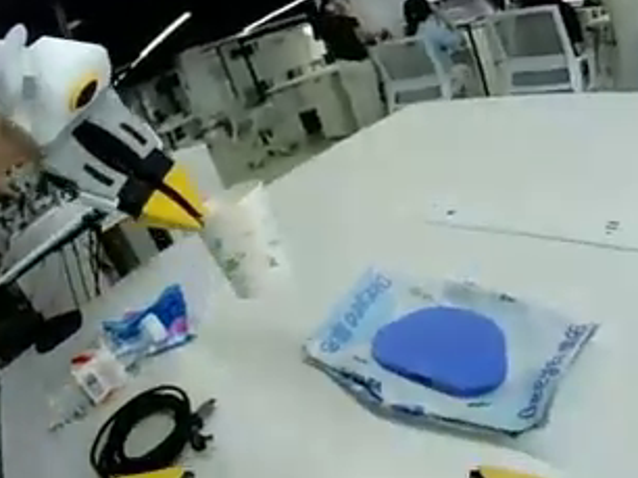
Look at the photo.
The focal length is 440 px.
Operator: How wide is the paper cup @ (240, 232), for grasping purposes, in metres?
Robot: The paper cup @ (240, 232): about 0.055 m.
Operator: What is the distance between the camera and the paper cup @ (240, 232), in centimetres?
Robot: About 33.3 cm from the camera.
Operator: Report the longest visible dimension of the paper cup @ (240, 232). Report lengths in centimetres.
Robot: It measures roughly 8.3 cm.
